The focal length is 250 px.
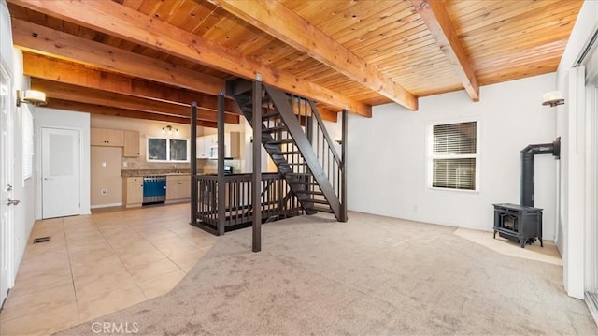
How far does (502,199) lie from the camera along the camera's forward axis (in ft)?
14.6

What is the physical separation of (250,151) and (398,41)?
5.30 metres

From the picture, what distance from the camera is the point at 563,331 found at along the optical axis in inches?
72.7

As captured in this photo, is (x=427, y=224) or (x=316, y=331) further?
(x=427, y=224)

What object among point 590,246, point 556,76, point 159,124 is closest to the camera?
point 590,246

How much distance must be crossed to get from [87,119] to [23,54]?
9.80 feet

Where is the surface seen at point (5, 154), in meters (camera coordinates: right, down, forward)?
(-2.65, -0.12, 2.28)

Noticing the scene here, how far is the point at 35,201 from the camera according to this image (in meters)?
5.30

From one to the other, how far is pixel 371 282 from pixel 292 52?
9.50ft

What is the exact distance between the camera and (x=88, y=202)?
241 inches

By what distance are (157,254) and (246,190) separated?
2253 mm

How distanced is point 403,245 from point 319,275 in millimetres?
1703

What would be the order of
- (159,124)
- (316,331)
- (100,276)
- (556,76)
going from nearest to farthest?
(316,331) < (100,276) < (556,76) < (159,124)

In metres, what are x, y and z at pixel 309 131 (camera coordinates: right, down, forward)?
(0.25, -0.85, 5.89)

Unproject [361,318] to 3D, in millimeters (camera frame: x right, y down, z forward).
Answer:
(489, 1185, 1994)

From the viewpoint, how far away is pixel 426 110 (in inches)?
211

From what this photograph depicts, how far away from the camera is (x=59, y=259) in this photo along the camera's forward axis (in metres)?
3.15

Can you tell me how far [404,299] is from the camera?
2.28 metres

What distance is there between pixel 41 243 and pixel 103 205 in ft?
12.1

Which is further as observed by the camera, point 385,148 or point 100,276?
point 385,148

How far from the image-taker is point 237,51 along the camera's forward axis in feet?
10.7

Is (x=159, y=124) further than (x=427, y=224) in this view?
Yes

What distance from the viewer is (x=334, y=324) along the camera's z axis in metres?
1.92
